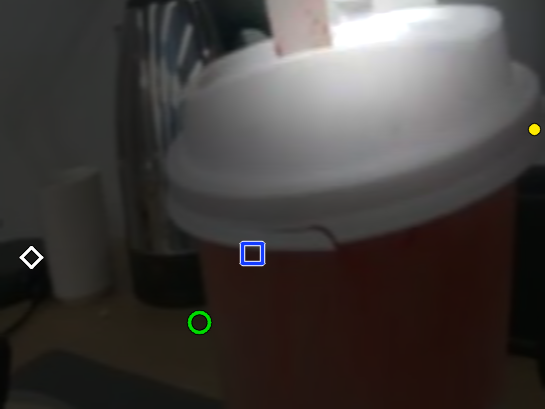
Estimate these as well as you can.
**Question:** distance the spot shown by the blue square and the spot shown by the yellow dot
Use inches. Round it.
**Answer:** 2 inches

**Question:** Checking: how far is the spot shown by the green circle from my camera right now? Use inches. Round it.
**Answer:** 23 inches

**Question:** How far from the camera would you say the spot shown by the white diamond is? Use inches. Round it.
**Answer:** 29 inches

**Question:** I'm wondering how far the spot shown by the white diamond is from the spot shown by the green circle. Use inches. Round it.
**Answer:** 10 inches

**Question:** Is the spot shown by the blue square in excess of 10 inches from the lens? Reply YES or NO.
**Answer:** NO

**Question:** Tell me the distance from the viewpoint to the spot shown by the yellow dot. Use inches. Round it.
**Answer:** 5 inches

